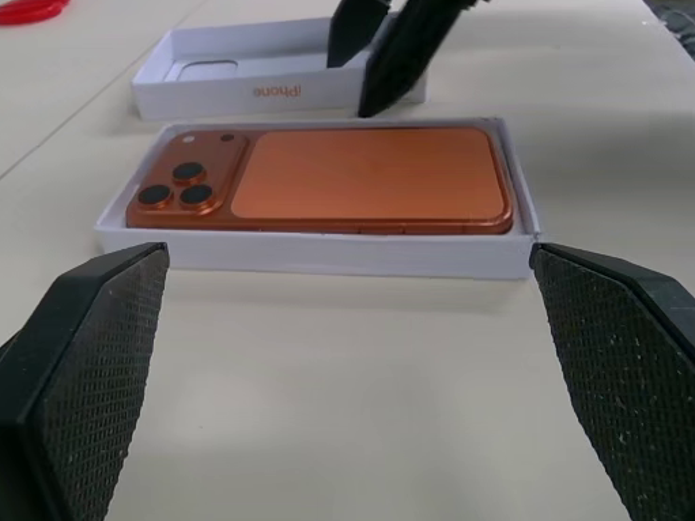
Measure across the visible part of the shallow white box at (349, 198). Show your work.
Real span ≈ 17.5 cm
Opposite edges: (114, 198), (531, 198)
Span in pixels = 531 - 114 = 417 px
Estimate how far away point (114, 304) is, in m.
0.076
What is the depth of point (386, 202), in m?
0.209
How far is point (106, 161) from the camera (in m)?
0.299
